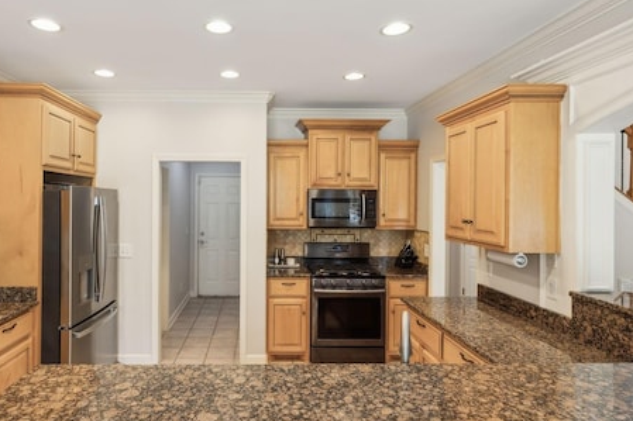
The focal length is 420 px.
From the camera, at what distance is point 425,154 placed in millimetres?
4413

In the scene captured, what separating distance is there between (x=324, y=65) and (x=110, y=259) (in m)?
2.42

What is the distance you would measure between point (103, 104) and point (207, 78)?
117cm

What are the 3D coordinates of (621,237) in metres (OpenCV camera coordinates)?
(2.05, 0.18, 3.16)

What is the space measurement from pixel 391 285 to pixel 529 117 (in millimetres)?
2187

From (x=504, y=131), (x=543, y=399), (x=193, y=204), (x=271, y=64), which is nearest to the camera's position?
(x=543, y=399)

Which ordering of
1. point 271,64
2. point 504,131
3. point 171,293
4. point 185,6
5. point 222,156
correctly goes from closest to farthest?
point 185,6
point 504,131
point 271,64
point 222,156
point 171,293

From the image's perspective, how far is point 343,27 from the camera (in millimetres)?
2450

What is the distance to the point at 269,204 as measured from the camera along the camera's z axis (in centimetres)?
433

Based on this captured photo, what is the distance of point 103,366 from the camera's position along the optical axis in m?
1.29

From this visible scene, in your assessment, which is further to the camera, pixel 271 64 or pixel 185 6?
pixel 271 64

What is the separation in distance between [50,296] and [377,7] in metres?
2.81

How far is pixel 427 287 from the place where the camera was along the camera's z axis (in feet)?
14.0

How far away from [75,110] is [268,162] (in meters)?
1.86

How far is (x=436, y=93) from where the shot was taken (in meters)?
4.04

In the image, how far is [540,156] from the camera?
248 cm

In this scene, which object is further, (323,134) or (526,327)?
(323,134)

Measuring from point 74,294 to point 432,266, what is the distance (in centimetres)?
318

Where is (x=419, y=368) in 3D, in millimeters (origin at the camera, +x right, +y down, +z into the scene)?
(314, 494, 1382)

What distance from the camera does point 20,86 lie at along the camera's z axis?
262cm

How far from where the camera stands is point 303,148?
14.2ft

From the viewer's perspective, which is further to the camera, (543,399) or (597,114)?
(597,114)

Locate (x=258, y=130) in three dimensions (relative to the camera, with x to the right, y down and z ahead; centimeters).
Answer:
(-56, -77, 394)
